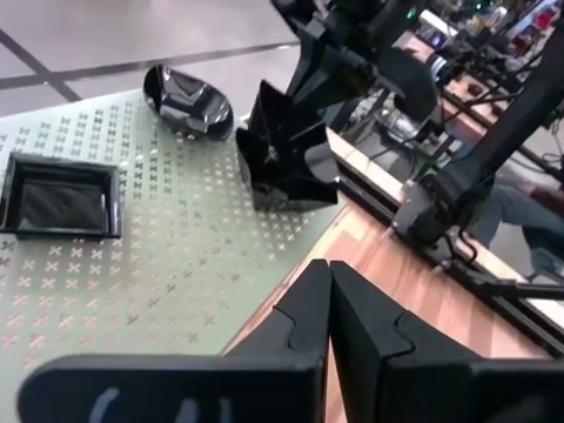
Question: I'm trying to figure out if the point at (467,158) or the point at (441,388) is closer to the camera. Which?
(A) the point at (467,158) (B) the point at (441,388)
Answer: B

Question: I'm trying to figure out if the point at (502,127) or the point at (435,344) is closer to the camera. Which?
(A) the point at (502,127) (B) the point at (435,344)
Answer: B

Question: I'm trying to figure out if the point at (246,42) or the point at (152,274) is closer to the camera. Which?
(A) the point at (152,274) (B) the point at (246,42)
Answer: A

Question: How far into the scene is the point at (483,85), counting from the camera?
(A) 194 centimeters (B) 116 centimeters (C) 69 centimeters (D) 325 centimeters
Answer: A

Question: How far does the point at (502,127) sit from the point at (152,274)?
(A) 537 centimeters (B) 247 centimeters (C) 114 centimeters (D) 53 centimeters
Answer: D

